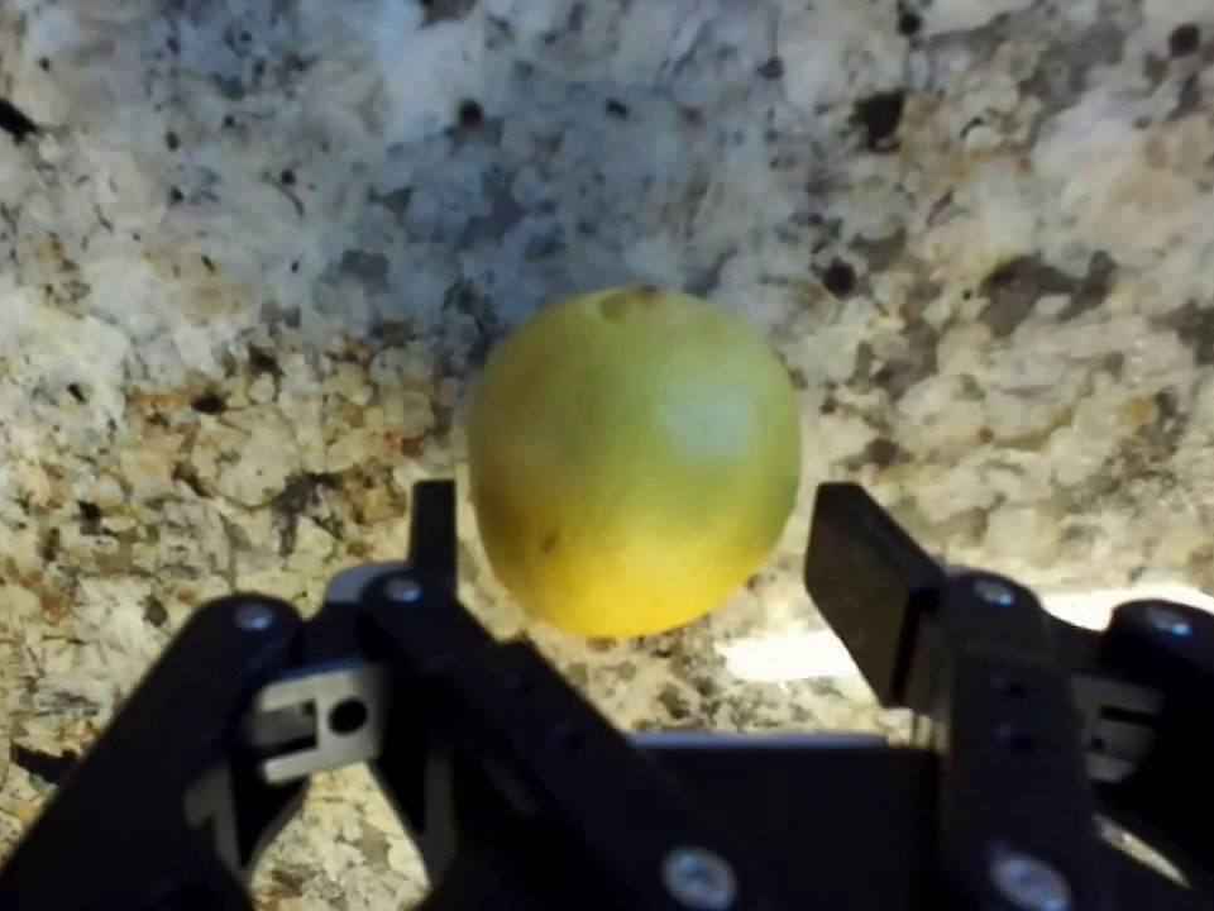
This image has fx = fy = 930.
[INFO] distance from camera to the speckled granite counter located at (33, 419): 0.220 m
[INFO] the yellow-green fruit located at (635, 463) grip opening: 0.052 m
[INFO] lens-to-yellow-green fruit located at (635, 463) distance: 0.136 m
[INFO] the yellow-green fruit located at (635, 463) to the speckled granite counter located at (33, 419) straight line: 0.153 m
